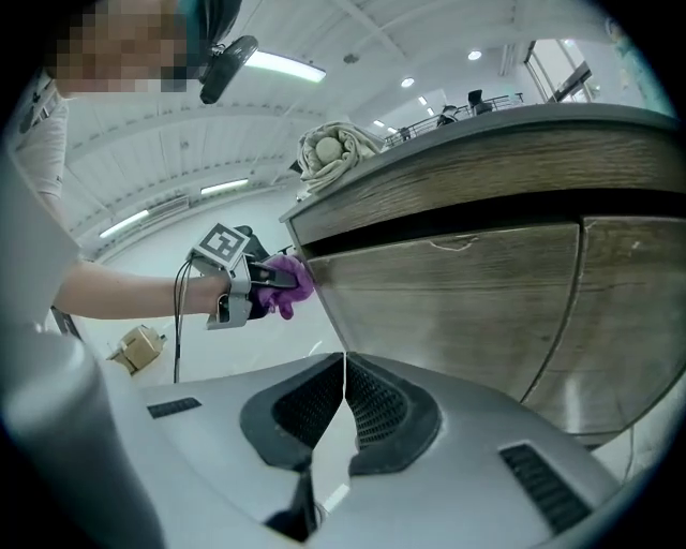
(1) Find any cabinet doors and give the pixel.
Solution: (x=473, y=290)
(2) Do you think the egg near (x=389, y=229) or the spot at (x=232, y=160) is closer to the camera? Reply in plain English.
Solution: This image doesn't seem to have an egg in it.
